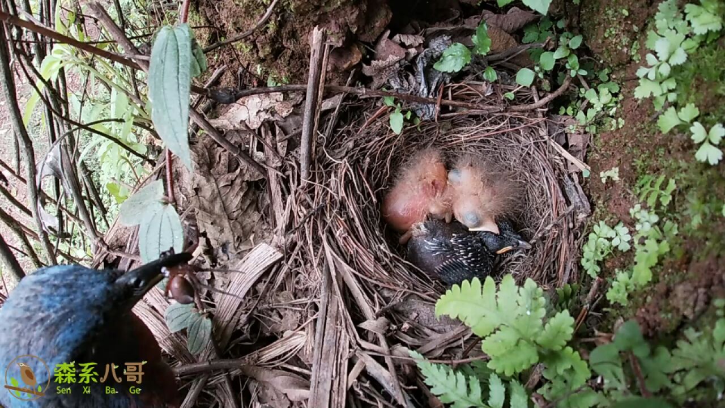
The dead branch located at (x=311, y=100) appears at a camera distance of 26.4 cm.
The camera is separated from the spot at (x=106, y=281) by 21.3 cm.
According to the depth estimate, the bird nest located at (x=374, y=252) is 28.2 cm from the camera.
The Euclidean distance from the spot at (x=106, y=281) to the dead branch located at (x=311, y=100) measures 11.0 cm.
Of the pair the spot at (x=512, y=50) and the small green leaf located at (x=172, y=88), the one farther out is the spot at (x=512, y=50).
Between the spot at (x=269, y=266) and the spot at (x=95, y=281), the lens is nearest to the spot at (x=95, y=281).
